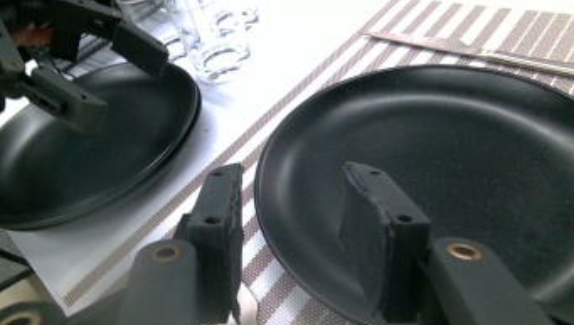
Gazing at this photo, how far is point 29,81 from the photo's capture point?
18.2 centimetres

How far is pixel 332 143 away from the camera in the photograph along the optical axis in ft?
0.910

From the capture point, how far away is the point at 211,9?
0.333 m

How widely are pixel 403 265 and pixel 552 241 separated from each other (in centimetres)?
16.0

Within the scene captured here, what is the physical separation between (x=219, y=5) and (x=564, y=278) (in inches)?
12.46

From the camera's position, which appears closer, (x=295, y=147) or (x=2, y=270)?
(x=295, y=147)

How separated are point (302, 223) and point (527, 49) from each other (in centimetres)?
25.6

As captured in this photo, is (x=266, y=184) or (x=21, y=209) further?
(x=21, y=209)

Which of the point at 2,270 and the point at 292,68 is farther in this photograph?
the point at 2,270

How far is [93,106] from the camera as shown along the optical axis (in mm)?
185

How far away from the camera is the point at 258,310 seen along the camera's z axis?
8.12 inches

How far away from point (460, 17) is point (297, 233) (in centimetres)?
29.9

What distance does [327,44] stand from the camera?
396mm

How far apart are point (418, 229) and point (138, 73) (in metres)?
0.364

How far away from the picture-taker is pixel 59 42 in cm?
24.9

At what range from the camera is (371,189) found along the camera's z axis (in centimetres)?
9.3

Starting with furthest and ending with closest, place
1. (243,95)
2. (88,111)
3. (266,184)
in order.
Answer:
(243,95) → (266,184) → (88,111)

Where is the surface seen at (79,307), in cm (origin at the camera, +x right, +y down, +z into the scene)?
(-13.6, 9.5, 22.8)

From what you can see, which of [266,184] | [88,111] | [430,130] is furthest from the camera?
[430,130]

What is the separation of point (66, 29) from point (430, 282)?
0.894 ft

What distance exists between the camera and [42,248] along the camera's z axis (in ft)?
0.886

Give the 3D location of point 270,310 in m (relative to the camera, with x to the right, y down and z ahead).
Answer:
(-0.010, 0.084, 0.205)

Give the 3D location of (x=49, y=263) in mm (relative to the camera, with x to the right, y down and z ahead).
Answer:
(-177, 75, 258)
